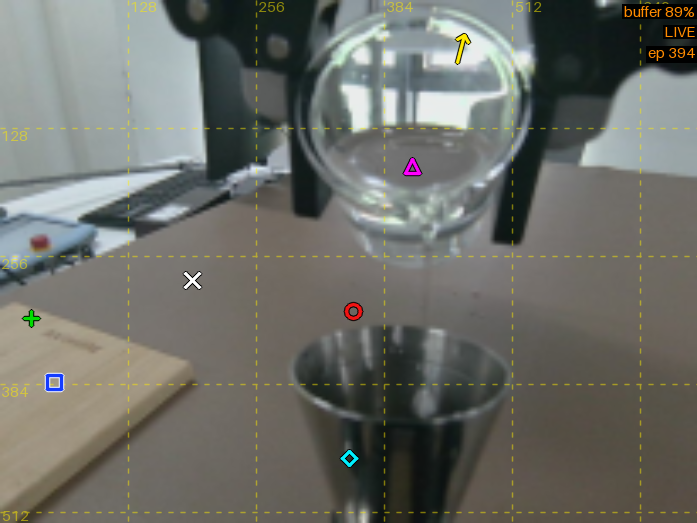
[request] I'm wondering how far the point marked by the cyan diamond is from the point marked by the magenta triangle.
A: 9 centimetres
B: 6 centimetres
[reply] B
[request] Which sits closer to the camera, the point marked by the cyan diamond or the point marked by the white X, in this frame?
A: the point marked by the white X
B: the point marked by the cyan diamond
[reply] B
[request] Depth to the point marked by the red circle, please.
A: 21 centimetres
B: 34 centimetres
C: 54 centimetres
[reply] C
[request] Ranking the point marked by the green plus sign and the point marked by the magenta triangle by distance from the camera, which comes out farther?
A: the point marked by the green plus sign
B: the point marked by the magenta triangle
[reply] A
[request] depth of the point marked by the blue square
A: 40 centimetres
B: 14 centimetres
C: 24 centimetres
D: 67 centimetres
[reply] A
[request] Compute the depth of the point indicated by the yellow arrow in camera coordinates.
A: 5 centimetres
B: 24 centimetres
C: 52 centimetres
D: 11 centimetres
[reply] D
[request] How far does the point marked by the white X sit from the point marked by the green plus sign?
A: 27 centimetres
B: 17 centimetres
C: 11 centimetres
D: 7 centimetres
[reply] B
